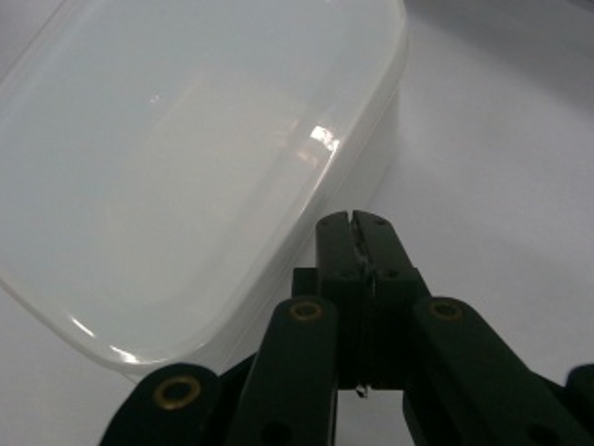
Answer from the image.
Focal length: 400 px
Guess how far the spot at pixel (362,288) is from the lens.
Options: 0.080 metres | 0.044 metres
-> 0.080 metres
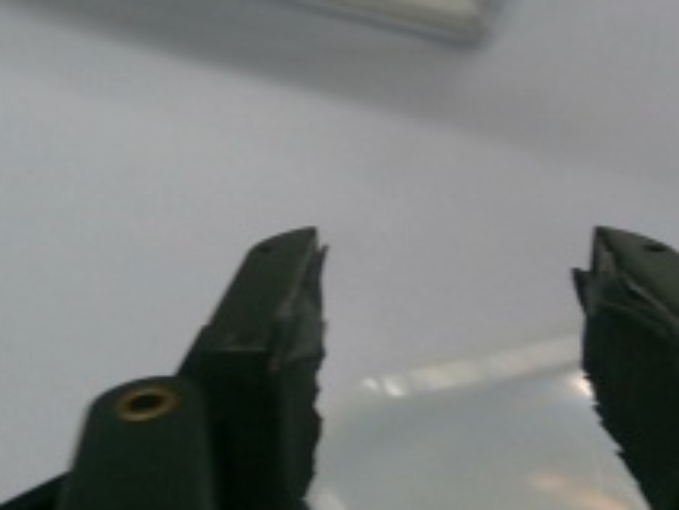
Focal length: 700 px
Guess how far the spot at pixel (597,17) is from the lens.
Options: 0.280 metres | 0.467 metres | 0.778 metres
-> 0.280 metres
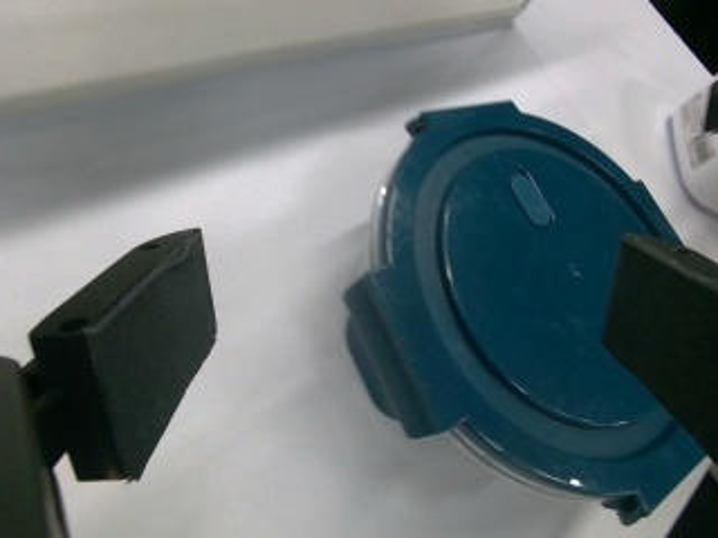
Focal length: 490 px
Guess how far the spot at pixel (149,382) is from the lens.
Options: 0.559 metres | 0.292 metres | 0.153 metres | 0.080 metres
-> 0.080 metres
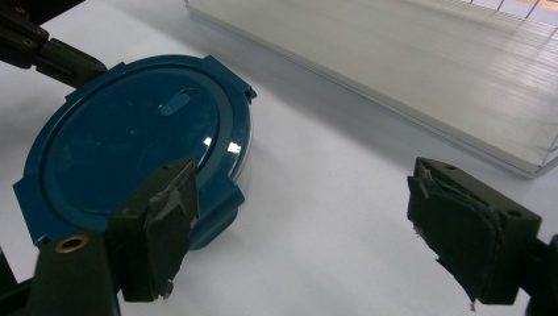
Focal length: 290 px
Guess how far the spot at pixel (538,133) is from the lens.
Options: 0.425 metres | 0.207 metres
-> 0.207 metres
